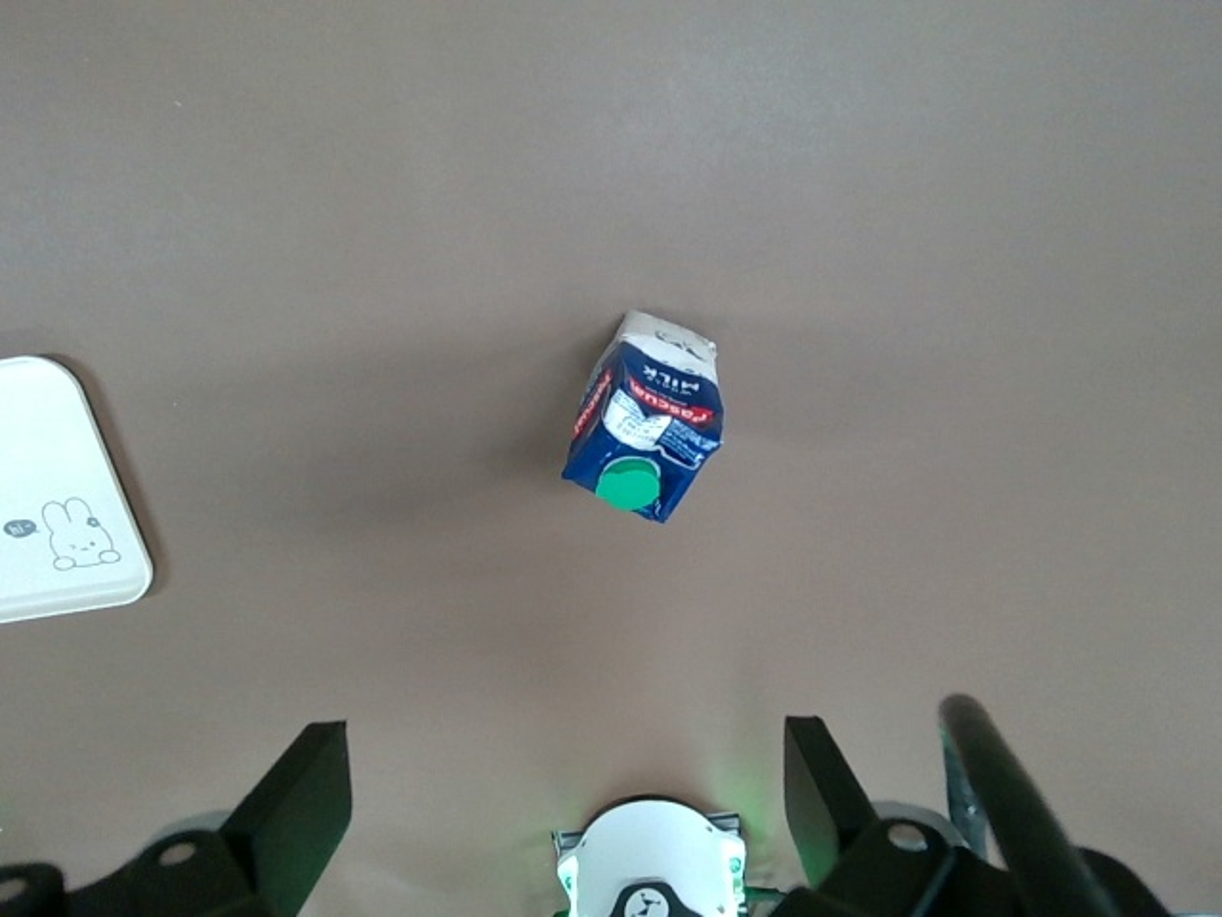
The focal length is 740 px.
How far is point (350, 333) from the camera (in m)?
0.573
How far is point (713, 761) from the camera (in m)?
0.707
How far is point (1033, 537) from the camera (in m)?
0.629
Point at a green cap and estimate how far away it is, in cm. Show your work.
Position in the image: (631, 482)
Edge pixels: (598, 484), (659, 484)
Span in pixels = 659 - 598 = 61 px
Actual span: about 3.3 cm
Depth = focal length * actual span / span in pixels = 740 * 3.3 / 61 = 40.0 cm
